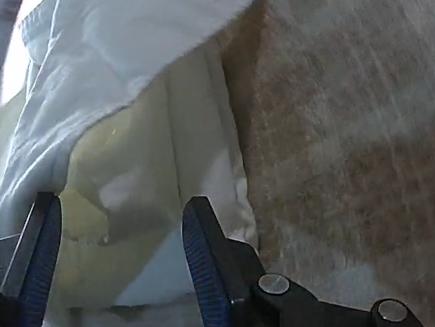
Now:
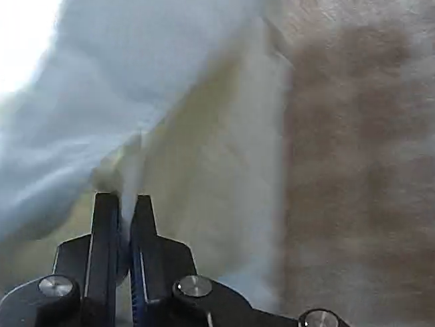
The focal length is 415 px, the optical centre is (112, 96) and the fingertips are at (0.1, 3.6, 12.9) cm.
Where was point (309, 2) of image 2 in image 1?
out of view
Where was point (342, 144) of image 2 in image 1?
[274, 29]
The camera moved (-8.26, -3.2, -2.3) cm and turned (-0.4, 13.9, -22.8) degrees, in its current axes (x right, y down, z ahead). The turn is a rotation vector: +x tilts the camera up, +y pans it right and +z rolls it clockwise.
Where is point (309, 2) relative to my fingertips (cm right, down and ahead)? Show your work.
In image 1: out of view, so can't triangulate
Depth ≈ 23.0 cm
Right of the camera ≈ 12.1 cm
Down from the camera ≈ -5.8 cm
Offset = (right, down, depth) − fingertips = (12.1, -5.8, 23.0) − (0.1, 3.6, 12.9) = (12.0, -9.4, 10.1) cm
Between the fingers? no
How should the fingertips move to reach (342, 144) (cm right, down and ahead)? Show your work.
In image 1: (274, 29)
Lens distortion: too large to triangulate
Depth ≈ 18.3 cm
Right of the camera ≈ 11.4 cm
Down from the camera ≈ 2.4 cm
Offset = (right, down, depth) − fingertips = (11.4, 2.4, 18.3) − (0.1, 3.6, 12.9) = (11.3, -1.2, 5.4) cm
Between the fingers? no
